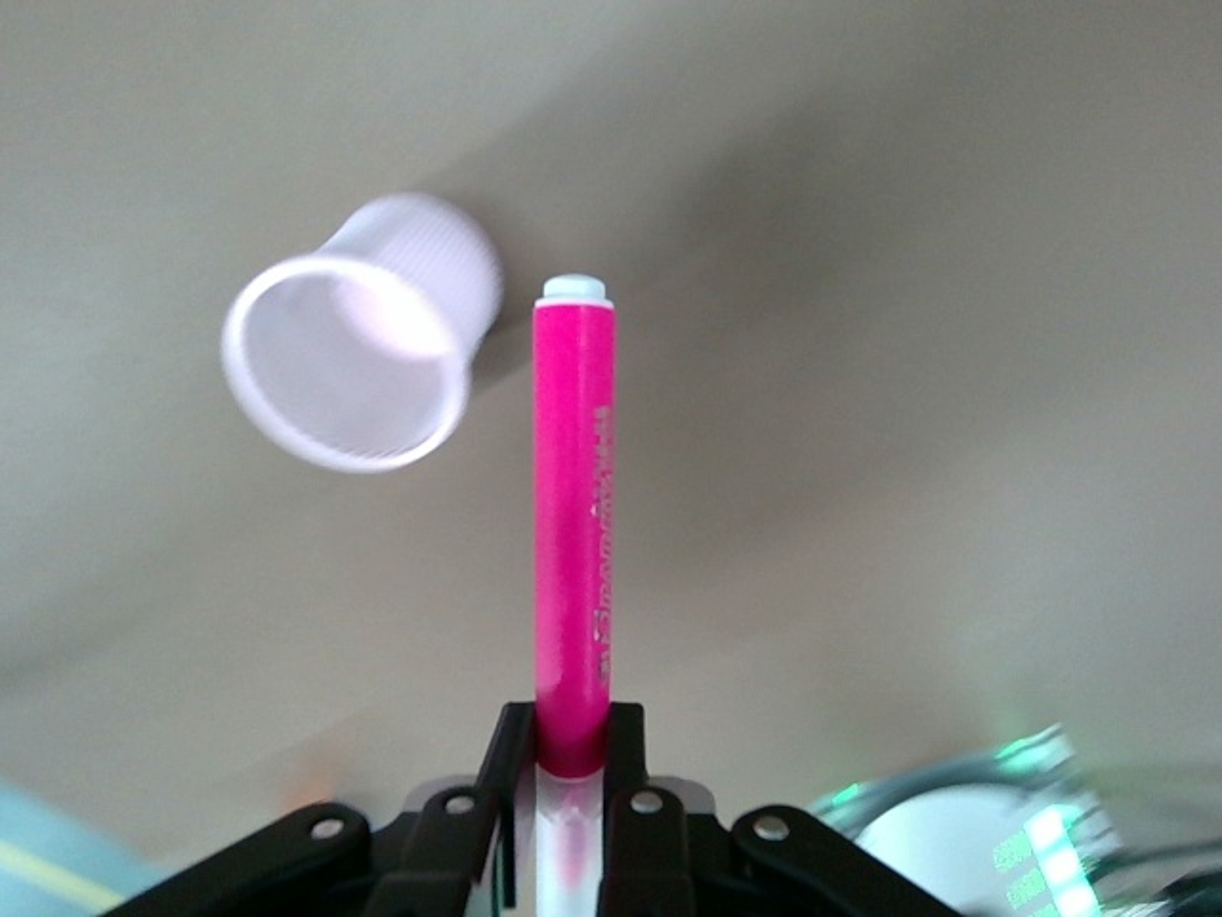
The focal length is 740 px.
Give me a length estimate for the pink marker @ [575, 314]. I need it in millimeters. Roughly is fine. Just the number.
97
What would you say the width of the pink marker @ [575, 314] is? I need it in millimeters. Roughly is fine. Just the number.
14
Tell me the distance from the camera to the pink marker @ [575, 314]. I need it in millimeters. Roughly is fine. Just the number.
127
